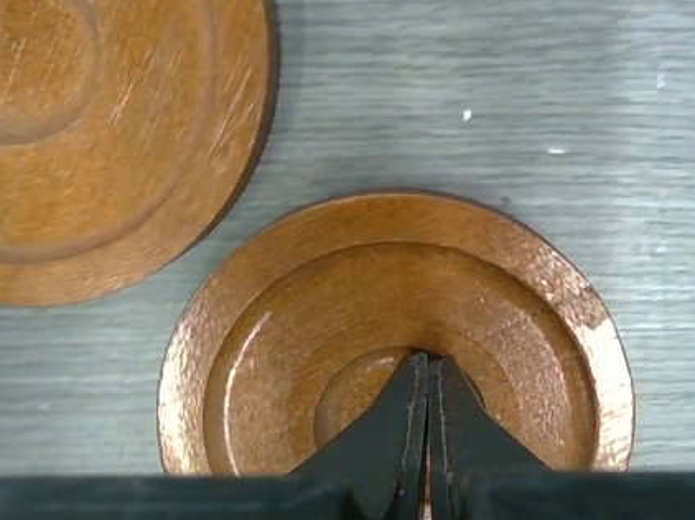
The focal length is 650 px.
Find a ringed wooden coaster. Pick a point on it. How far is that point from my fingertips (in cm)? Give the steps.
Where the fingertips would meet: pixel (428, 373), depth ≈ 14.9 cm
Ringed wooden coaster: pixel (287, 344), depth ≈ 14.6 cm
Forward = object depth − fingertip depth = 14.6 − 14.9 = -0.3 cm
Right of the fingertips ≈ -3.2 cm
Down from the fingertips ≈ -0.7 cm
Straight-line distance = √(forward² + right² + down²) = √((-0.3)² + (-3.2)² + (-0.7)²) = 3.3 cm
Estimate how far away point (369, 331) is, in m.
0.15
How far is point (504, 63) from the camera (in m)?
0.14
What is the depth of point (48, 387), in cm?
15.4
